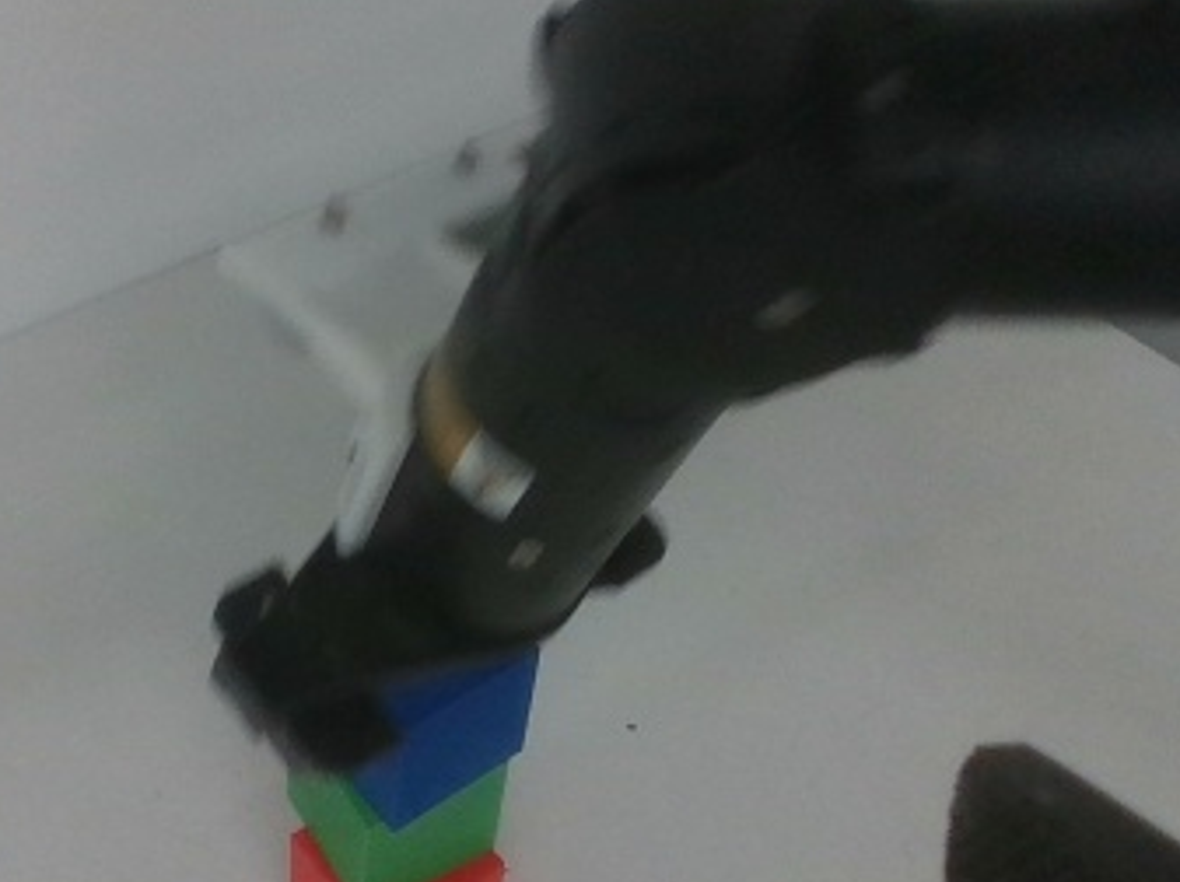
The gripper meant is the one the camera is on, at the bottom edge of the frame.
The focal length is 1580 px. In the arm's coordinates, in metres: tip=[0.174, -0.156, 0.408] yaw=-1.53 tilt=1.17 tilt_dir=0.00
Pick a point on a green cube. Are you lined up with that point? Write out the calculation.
Green cube: at (383, 859)
Going straight down, the gripper lands: below the picture
Offset right in the picture: about 0.007 m
Offset up in the picture: about 0.192 m
Picture right, in the arm's axes = (cos(yaw), sin(yaw)) = (cos(-1.53), sin(-1.53)) = (0.041, -0.999)
Picture up, in the arm's axes = (-sin(yaw), cos(yaw)) = (0.999, 0.041)
Move = offset right * picture right + offset up * picture up = 0.007 * (0.041, -0.999) + 0.192 * (0.999, 0.041) = (0.192, 0.001) m
Target = tip + move = (0.174, -0.156) + (0.192, 0.001) = (0.366, -0.155) m
Length of the move = sqrt(0.192^2 + 0.001^2) = 0.192 m
Lined up (within 0.02 m)? 0.192 >= 0.02, so no
